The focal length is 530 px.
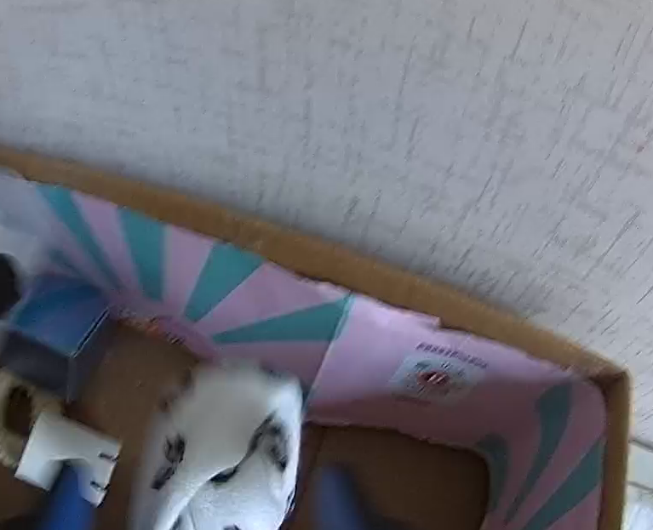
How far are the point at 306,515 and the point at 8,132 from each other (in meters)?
0.19

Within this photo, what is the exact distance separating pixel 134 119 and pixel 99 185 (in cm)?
2.6

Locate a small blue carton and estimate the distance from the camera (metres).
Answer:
[64,329], 0.189 metres

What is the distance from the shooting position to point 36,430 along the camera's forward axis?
16.5 cm

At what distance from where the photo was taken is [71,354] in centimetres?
18.2

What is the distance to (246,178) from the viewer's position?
16.2cm

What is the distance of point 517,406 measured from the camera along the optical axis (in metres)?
0.18

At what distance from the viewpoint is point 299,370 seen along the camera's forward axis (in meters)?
0.20

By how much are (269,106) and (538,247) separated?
0.285 ft

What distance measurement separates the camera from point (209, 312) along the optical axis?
0.19 meters

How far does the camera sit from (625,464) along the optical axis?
0.13m

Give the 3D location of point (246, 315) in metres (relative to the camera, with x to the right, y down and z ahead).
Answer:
(-0.028, 0.018, 0.183)

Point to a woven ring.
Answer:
(0, 414)

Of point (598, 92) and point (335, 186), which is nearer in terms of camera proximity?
point (598, 92)

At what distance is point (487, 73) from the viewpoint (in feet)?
0.37

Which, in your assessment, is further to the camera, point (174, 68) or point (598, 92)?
point (174, 68)

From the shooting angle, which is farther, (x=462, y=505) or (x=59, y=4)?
(x=462, y=505)

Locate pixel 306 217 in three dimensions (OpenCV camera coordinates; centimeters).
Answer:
(-0.6, -1.5, 16.9)

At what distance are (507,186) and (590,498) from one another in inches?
3.87
